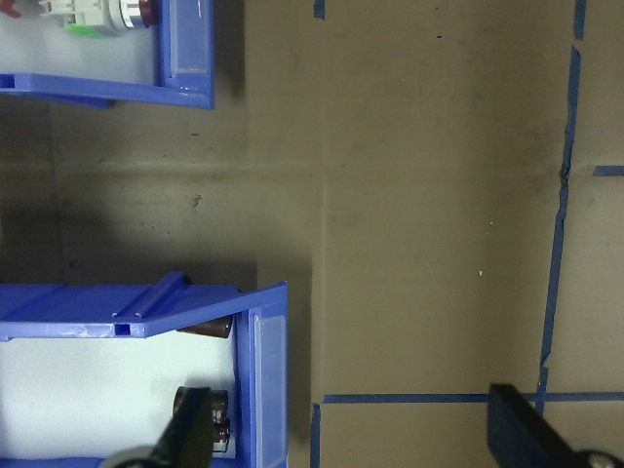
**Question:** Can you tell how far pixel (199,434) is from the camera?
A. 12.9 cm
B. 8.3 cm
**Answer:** A

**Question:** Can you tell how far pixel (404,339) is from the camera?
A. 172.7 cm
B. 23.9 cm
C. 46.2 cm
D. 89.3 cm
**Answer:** C

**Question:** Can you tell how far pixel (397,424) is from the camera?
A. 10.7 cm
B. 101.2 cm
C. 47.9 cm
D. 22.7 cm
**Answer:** C

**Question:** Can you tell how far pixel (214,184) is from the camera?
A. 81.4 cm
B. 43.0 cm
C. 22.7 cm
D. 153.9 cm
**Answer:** B

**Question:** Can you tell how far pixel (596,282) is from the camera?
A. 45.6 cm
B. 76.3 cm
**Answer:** A

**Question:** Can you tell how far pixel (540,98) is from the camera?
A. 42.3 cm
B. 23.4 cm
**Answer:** A

